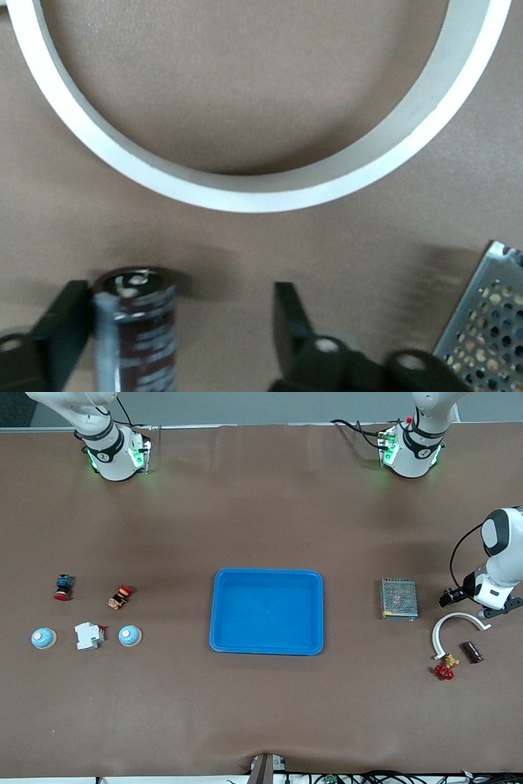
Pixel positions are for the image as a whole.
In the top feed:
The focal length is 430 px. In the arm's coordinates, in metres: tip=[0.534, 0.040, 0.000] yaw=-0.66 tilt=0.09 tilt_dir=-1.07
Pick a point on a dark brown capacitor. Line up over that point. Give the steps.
Dark brown capacitor: pixel (135, 337)
Spot straight below the gripper: (180, 315)
Offset right in the image ~ -0.015 m
Offset up in the image ~ 0.006 m, after correcting for the viewing angle (in raw pixels, the point is below the landing spot)
Image right, in the arm's axes = (cos(yaw), sin(yaw)) = (cos(-0.66), sin(-0.66)) = (0.790, -0.613)
Image up, in the arm's axes = (-sin(yaw), cos(yaw)) = (0.613, 0.790)
Move = offset right * image right + offset up * image up = -0.015 * (0.790, -0.613) + 0.006 * (0.613, 0.790) = (-0.008, 0.014) m
Goal = tip + move = (0.534, 0.040) + (-0.008, 0.014) = (0.526, 0.054) m
Distance to move = sqrt((-0.008)**2 + 0.014**2) = 0.016 m
Lined up already (within 0.02 m)? 0.016 < 0.02, so yes
